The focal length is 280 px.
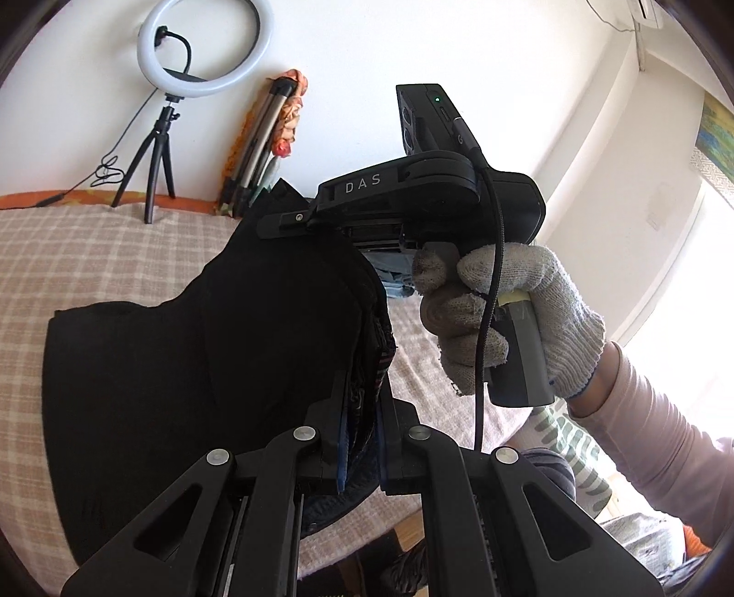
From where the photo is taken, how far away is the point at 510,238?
5.33 inches

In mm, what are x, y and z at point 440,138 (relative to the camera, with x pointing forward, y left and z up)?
(138, -45, 95)

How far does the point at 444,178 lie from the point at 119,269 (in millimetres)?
388

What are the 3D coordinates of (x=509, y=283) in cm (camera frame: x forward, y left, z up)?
(13.5, -7.9, 1.1)

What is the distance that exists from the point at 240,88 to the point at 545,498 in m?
0.638

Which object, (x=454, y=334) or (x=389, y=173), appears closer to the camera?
(x=389, y=173)

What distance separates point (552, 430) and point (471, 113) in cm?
89.7

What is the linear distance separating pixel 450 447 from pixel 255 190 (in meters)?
0.569

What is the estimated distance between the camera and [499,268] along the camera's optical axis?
0.123 meters

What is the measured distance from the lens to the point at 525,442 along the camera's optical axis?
0.536 metres

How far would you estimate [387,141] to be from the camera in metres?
0.640

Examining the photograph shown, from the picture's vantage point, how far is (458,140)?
13.4cm

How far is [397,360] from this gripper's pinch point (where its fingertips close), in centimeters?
30.6

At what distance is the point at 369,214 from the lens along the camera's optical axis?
0.146m

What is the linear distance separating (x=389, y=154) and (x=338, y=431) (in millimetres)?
741

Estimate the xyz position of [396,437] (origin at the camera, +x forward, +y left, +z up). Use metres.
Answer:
(0.077, -0.010, -0.040)

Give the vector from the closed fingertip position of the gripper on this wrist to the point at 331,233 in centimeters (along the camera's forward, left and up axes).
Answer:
(3.8, 1.8, 7.8)

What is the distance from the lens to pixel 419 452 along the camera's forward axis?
0.069 m

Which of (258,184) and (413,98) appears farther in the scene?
(258,184)

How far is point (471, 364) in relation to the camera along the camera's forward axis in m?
0.144

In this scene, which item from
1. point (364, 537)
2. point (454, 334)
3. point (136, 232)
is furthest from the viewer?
point (136, 232)

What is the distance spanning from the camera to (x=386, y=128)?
610mm

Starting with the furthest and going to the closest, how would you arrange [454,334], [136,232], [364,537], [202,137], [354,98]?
[354,98] > [202,137] > [136,232] > [364,537] > [454,334]

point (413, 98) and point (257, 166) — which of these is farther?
point (257, 166)

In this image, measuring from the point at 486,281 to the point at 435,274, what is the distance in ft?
0.097

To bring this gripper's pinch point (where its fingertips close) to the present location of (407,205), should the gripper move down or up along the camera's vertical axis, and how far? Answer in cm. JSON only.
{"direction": "up", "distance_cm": 8.4}

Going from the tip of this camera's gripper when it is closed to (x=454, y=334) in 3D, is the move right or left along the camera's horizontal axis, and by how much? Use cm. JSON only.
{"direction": "right", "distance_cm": 5.1}
